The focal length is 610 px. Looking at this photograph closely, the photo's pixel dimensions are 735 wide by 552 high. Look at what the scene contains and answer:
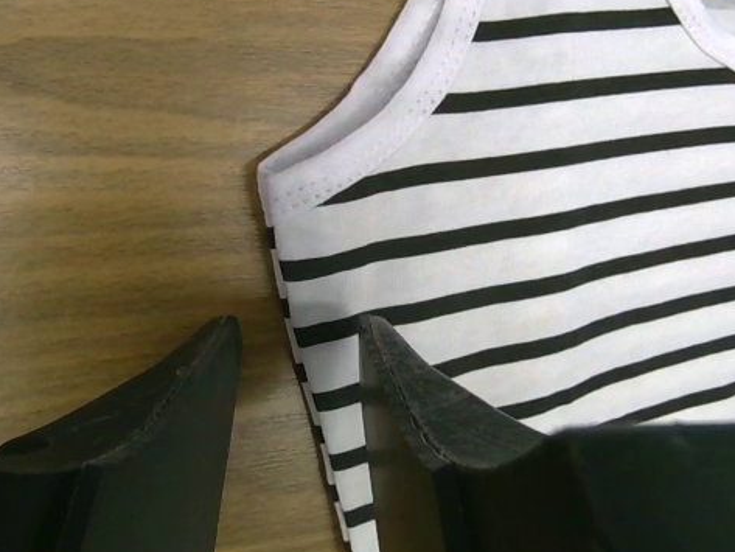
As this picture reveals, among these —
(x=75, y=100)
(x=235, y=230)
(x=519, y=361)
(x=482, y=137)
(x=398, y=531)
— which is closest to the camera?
(x=398, y=531)

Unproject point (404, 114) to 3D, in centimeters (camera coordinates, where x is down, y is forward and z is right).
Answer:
(-4.2, 15.8, 1.0)

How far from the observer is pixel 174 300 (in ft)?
0.47

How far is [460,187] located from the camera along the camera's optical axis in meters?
0.17

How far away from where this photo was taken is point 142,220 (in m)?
0.14

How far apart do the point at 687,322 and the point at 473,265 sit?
91 millimetres

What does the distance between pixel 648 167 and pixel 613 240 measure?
2.5cm

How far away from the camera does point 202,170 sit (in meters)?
0.14

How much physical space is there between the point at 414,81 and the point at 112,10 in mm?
74

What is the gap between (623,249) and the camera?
0.648ft

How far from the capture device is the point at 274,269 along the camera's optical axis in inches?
5.98

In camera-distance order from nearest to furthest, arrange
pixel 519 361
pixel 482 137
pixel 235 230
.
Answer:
pixel 235 230, pixel 482 137, pixel 519 361

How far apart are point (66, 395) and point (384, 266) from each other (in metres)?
0.09

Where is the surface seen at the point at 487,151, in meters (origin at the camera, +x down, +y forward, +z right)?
(-0.034, 0.170, 0.033)

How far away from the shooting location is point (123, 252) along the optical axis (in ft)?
0.45

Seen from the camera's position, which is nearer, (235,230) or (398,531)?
(398,531)

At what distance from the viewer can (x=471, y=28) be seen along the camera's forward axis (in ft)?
0.53

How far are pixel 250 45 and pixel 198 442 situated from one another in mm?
90

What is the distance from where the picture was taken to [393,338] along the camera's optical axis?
0.401 feet

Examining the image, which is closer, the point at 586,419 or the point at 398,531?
the point at 398,531

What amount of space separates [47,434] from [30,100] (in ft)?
0.27

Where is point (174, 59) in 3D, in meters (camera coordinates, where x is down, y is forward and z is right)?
(-0.049, 0.133, -0.044)
